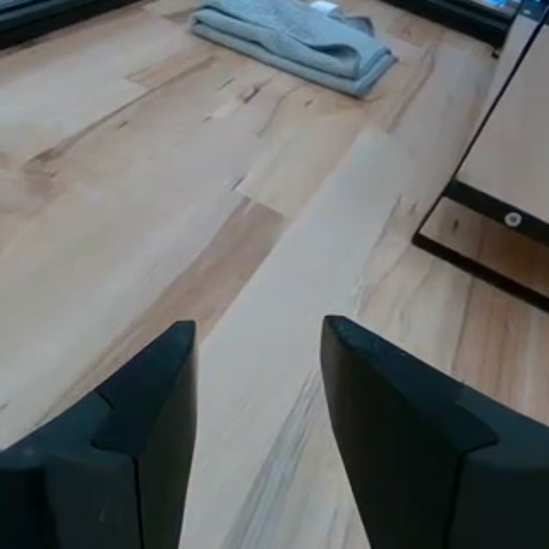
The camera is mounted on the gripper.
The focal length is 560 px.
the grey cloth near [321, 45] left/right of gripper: right
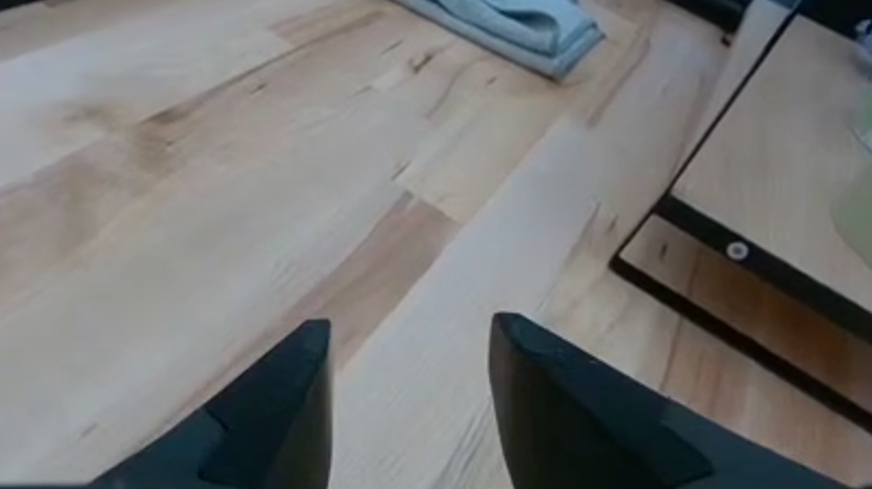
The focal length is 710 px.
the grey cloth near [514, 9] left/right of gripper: right
